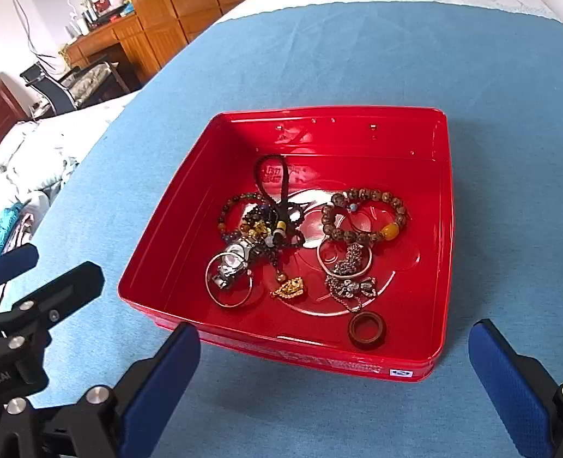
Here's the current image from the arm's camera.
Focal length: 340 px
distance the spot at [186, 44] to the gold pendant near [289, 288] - 98.3 inches.
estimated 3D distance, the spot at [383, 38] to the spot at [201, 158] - 16.6 inches.
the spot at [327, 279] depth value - 10.5 inches.
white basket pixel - Not in this picture.
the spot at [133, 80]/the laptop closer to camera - No laptop visible.
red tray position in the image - [165, 249]
